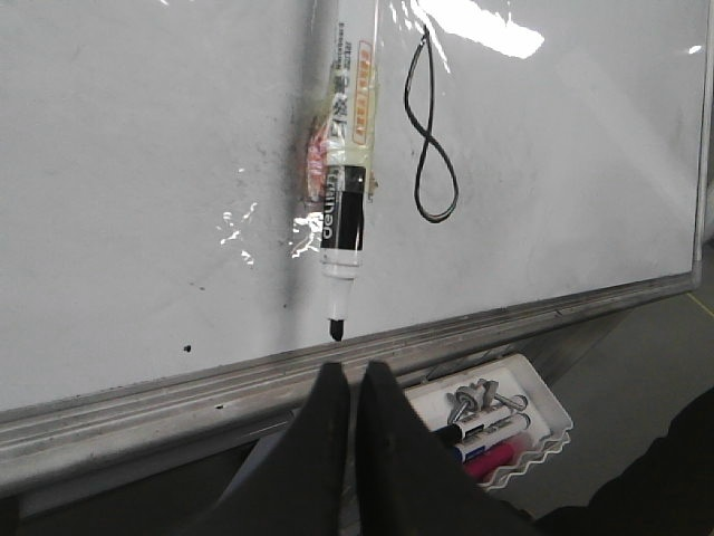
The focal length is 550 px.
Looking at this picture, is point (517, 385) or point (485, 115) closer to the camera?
point (485, 115)

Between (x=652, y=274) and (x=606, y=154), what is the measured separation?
15.4 centimetres

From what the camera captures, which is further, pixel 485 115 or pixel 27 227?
pixel 485 115

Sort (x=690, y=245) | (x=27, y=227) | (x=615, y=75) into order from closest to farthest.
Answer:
(x=27, y=227), (x=615, y=75), (x=690, y=245)

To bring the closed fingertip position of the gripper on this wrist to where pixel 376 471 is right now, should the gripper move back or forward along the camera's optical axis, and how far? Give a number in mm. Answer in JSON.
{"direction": "back", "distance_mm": 33}

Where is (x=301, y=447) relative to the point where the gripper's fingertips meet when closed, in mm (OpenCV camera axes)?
(-8, -4, -36)

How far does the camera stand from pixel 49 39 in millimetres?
141

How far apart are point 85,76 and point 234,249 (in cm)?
6.6

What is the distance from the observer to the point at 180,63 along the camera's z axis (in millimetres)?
165

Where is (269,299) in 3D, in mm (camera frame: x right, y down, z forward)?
(-31, 19, 195)

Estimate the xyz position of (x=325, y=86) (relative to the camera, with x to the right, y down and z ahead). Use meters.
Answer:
(-0.012, -0.059, 0.206)

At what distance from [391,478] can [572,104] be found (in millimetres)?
331

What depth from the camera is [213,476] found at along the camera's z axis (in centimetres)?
20.0

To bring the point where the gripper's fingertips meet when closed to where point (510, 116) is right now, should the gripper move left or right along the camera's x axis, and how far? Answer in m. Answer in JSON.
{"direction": "right", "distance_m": 0.083}

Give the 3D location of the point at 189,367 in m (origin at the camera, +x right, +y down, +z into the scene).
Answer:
(-0.054, 0.039, 0.177)

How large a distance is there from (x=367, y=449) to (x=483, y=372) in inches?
18.73

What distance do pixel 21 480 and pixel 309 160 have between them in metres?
0.12

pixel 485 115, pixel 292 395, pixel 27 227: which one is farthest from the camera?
pixel 485 115

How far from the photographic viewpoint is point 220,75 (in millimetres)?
174

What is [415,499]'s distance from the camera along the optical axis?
0.07 m

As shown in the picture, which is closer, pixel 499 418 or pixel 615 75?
pixel 615 75

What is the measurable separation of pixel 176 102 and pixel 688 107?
20.54 inches

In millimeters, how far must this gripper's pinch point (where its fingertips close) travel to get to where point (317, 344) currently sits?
99

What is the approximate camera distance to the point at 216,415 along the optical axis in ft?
0.59

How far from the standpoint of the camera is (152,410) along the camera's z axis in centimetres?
16.7

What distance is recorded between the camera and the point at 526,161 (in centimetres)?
31.5

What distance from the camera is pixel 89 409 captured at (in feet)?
0.51
